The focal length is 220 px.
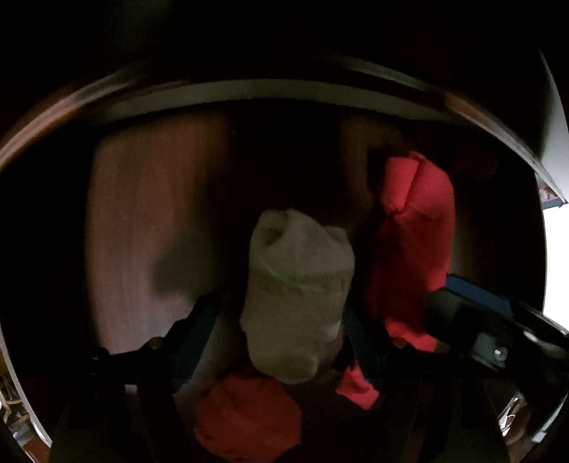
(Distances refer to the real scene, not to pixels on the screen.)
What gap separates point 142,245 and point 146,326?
54 millimetres

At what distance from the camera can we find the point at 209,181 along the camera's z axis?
4.99 inches

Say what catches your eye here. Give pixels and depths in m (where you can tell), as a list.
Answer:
- white roll (299, 303)
- drawer (149, 228): 0.121 m

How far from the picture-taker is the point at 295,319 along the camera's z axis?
0.322ft

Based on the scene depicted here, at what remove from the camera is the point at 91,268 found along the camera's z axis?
0.112 metres

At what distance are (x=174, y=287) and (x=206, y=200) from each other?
5.7 cm

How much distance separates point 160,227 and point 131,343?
0.085 metres

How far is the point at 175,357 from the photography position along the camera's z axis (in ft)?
0.228

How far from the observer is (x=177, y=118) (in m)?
0.125

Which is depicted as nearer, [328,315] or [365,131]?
[328,315]

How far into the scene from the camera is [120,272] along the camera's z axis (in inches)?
4.59

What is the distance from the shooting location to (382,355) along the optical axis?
6.9 cm

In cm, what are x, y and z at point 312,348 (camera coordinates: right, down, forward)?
(1.7, 5.3, 10.1)

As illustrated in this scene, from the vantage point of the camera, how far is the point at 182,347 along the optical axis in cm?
7.7

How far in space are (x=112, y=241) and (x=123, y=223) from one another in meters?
0.015

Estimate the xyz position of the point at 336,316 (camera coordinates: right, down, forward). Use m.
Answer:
(0.028, 0.035, 0.099)
